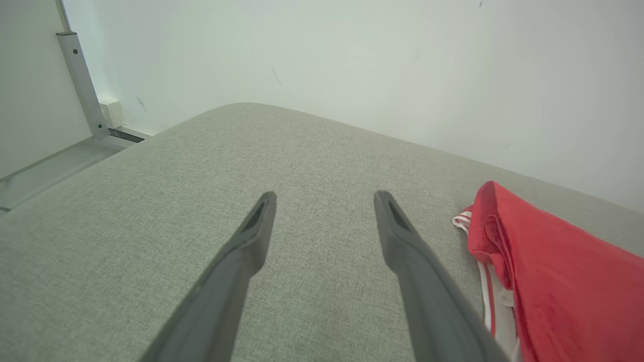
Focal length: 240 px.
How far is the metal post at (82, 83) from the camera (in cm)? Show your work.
Real size ≈ 29.1 cm
Endpoints: (66, 31), (100, 138)
Size in the image = sqrt((100 - 66)^2 + (138 - 31)^2) = 112 px
Distance from the camera = focal length * real size / size in the image = 240 * 29.1 / 112 = 62.4 cm
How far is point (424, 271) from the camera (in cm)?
6.9
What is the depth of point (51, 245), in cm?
18.1
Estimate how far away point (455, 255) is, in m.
0.222
